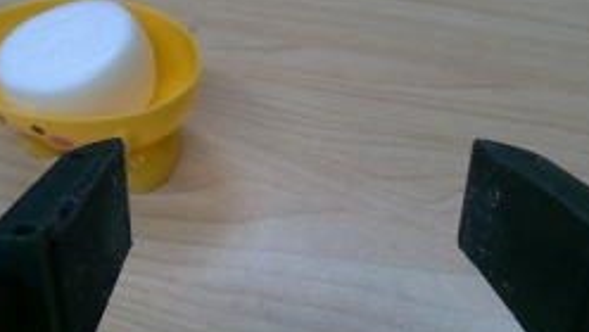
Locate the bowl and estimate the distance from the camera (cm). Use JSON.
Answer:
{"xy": [77, 112], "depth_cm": 19.7}

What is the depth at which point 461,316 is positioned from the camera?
192 mm

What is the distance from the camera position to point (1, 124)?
0.208 metres

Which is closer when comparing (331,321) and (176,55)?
(331,321)

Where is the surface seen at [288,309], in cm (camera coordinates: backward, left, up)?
(-19.7, 0.3, -5.4)

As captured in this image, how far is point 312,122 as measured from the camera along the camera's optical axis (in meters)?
0.255

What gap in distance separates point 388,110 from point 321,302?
104mm

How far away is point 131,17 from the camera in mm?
218

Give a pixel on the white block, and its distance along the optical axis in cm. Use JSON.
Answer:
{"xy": [77, 55], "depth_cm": 20.0}

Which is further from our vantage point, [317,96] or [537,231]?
[317,96]

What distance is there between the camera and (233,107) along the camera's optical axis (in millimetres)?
265

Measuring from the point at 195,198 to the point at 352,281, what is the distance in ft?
0.257

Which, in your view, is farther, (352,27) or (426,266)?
(352,27)

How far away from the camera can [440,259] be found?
20.7 centimetres

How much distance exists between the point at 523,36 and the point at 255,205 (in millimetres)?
173

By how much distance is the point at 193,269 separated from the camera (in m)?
0.210

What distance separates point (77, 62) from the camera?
0.649ft

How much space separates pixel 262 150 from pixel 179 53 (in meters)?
0.060

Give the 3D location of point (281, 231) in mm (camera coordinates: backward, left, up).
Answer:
(-218, 6, -27)
